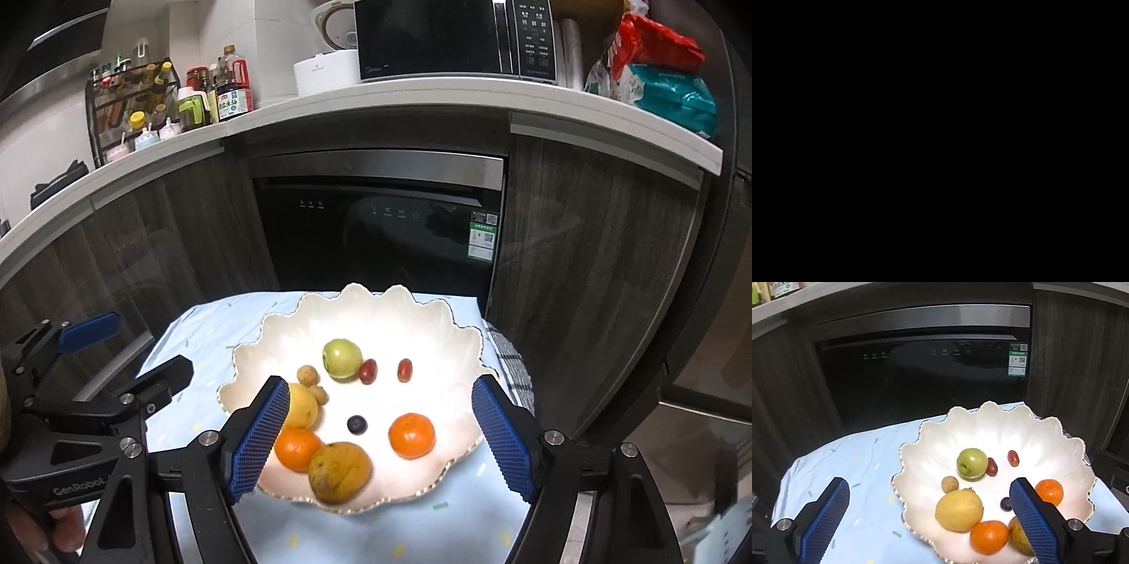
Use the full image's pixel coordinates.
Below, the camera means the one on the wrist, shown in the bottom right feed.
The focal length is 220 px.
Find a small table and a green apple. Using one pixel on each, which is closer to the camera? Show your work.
Small table: pixel (867, 562), depth: about 24.2 cm
Green apple: pixel (971, 462), depth: about 31.2 cm
Compare the depths: 24.2 < 31.2
Answer: small table
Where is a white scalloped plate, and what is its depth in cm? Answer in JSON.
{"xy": [1049, 433], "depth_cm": 32.7}
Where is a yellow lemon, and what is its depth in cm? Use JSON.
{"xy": [958, 509], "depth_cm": 24.3}
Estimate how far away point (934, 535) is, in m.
0.244
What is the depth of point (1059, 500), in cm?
24.8
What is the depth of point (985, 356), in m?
0.491
